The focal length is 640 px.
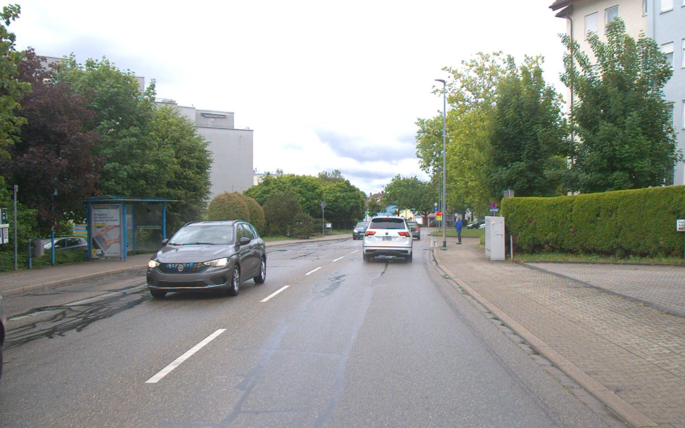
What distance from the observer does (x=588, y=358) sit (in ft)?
23.2

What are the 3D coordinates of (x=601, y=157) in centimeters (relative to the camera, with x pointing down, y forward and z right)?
(-218, 2605, 1058)

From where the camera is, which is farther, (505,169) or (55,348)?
(505,169)

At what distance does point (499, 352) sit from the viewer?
24.6 ft

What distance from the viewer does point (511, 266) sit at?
19403 millimetres

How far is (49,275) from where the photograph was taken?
18850 millimetres

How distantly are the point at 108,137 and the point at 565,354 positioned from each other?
21.9 metres

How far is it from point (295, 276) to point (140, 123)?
13.4m

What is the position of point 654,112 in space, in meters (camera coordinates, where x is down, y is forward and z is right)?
(-4.01, 26.30, 12.86)

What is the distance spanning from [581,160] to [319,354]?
23298 mm

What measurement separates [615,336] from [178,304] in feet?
25.4

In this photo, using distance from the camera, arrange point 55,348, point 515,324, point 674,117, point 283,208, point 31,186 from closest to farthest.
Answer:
point 55,348 < point 515,324 < point 31,186 < point 674,117 < point 283,208

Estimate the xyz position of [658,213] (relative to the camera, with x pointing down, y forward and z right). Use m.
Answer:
(-0.02, 18.06, 8.96)

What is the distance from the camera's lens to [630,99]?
2612 centimetres

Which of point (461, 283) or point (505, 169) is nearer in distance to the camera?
point (461, 283)

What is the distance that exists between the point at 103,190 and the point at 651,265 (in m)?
20.0

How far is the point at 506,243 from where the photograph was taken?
76.0 feet

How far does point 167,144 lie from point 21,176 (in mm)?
12037

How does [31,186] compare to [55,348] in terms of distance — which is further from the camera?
[31,186]

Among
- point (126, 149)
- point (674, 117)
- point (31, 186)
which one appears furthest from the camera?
point (674, 117)

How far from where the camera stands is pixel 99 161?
25.7 m

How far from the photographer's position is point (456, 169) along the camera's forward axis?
206 ft

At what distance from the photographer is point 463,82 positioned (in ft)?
210
